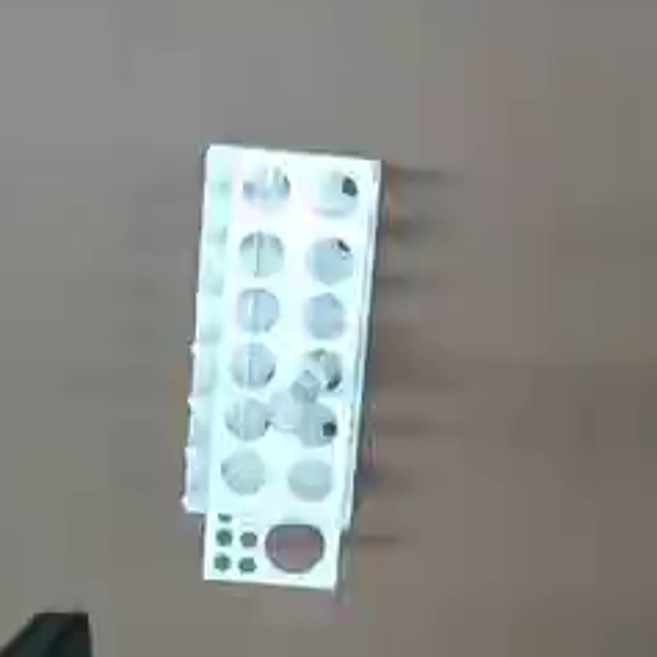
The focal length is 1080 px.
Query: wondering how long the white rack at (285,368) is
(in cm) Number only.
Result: 22.2
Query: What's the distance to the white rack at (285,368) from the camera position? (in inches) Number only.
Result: 21.2
